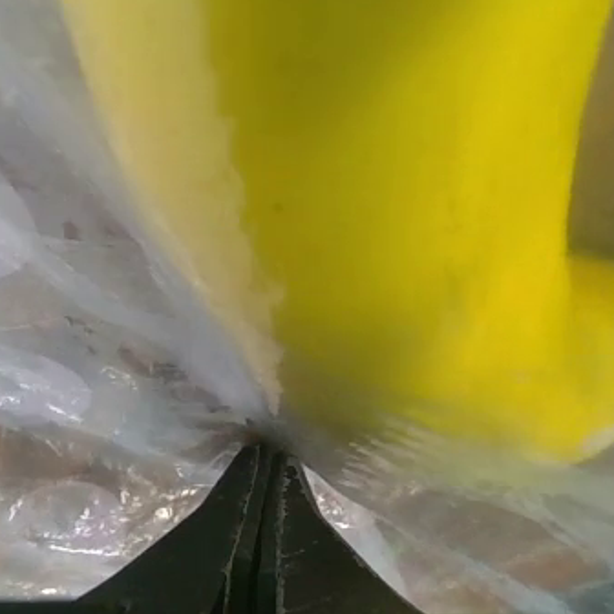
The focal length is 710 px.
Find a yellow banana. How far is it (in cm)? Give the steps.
Position in the image: (340, 88)
Opposite edges: (170, 251), (606, 23)
Size in the image = √((606 − 170)² + (251 − 23)²) = 492 px
Real size ≈ 7.0 cm
Depth = focal length × real size ÷ size in the image = 710 × 7.0 ÷ 492 = 10.1 cm
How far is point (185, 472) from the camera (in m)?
0.143
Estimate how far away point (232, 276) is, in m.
0.114
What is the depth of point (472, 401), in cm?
13.0
